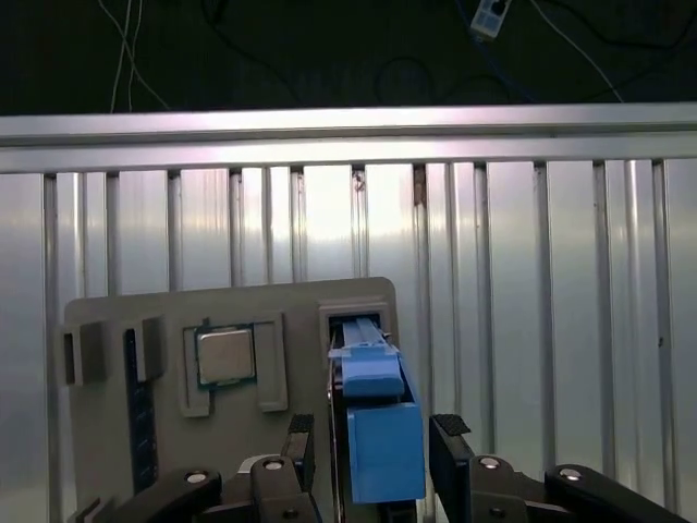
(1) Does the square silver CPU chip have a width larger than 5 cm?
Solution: no
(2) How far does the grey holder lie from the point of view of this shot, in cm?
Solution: 26.7 cm
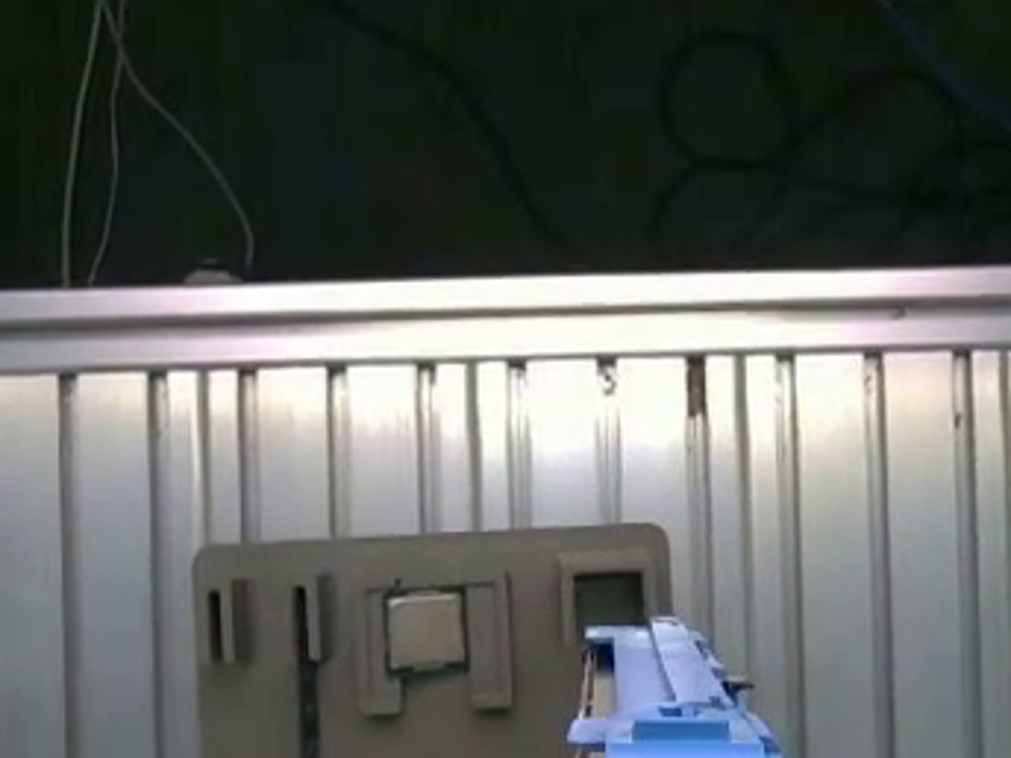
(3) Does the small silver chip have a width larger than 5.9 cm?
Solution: no
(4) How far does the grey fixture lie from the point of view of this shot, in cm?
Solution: 50.7 cm
